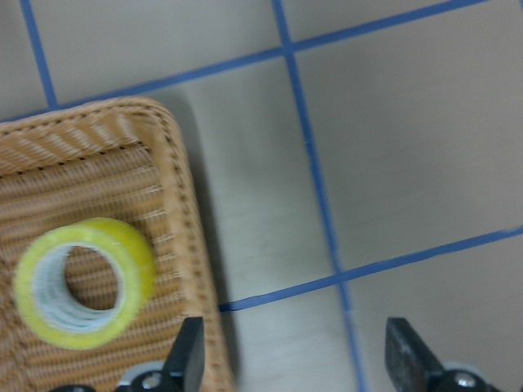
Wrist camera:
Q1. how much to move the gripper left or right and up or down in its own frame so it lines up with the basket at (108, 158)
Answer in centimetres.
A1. left 17.3; up 7.1

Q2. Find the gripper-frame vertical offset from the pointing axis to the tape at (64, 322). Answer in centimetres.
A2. down 8.0

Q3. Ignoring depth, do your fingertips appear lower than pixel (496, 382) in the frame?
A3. no

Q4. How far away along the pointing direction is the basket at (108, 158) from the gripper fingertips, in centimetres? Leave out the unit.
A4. 23.5

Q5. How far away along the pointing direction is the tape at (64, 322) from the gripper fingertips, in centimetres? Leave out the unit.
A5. 18.0

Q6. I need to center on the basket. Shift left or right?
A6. left

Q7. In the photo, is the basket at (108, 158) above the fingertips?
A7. yes

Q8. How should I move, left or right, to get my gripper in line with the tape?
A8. left

